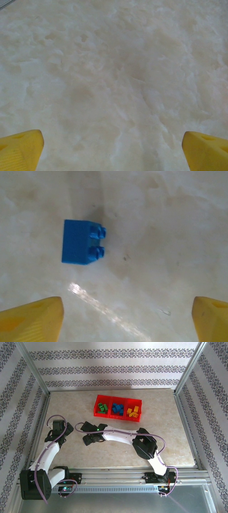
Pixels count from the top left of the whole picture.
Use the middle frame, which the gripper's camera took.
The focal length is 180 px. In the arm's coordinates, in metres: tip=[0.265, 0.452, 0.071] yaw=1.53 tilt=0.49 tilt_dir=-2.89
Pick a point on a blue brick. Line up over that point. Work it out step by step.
Blue brick: pixel (82, 242)
Where the gripper would land: (138, 281)
Offset right in the image ≈ -0.036 m
Offset up in the image ≈ 0.034 m
Image right, in the arm's axes = (cos(yaw), sin(yaw)) = (cos(1.53), sin(1.53)) = (0.041, 0.999)
Image up, in the arm's axes = (-sin(yaw), cos(yaw)) = (-0.999, 0.041)
Move = offset right × image right + offset up × image up = -0.036 × (0.041, 0.999) + 0.034 × (-0.999, 0.041) = (-0.035, -0.035) m
Goal = tip + move = (0.265, 0.452) + (-0.035, -0.035) = (0.230, 0.417) m
Distance to move = √((-0.035)² + (-0.035)²) = 0.049 m
Lined up before the move (within 0.02 m)? 0.049 ≥ 0.02, so no
